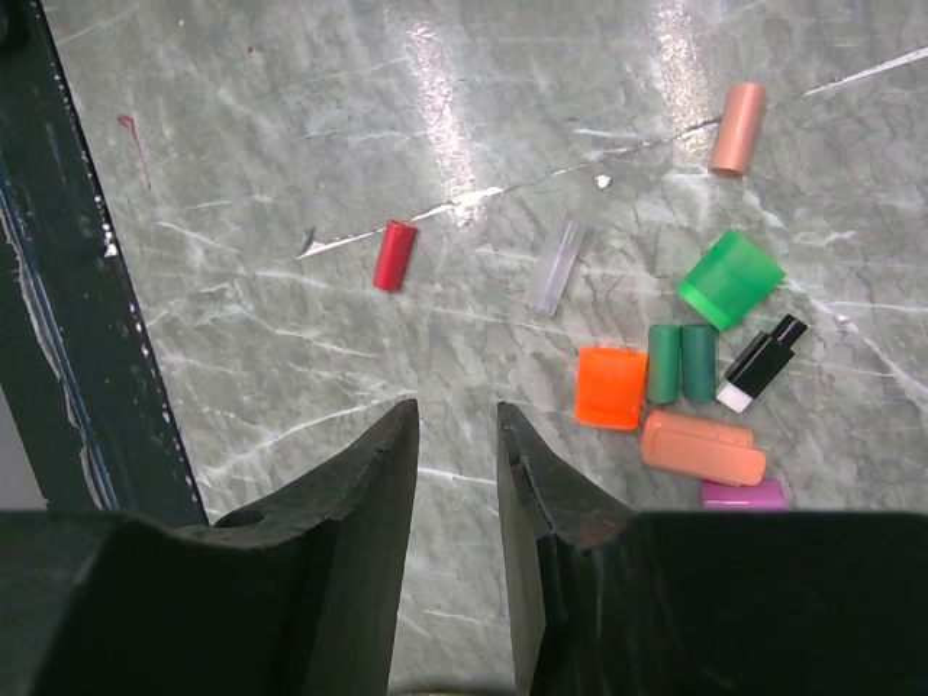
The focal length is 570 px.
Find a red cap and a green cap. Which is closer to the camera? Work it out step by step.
Red cap: pixel (400, 232), depth ≈ 25.1 cm
Green cap: pixel (735, 274), depth ≈ 20.9 cm
Depths: 20.9 < 25.1
Closer to the camera: green cap
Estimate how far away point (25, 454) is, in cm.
35.3
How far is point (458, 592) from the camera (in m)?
0.28
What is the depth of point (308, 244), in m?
0.27
